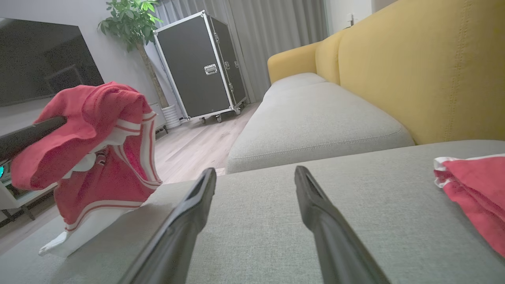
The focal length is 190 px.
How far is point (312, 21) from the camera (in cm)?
300.7
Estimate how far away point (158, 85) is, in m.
3.13
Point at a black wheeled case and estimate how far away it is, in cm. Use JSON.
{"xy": [197, 67], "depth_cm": 247.5}
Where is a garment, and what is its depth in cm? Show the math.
Pixel: (102, 157)
Edge pixels: (45, 107), (120, 216)
Size in pixels = √((120 - 45)² + (216 - 107)²) = 132 px
Real size ≈ 18.5 cm
Distance = focal length · real size / size in pixels = 190 · 18.5 / 132 = 26.6 cm
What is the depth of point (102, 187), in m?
0.29
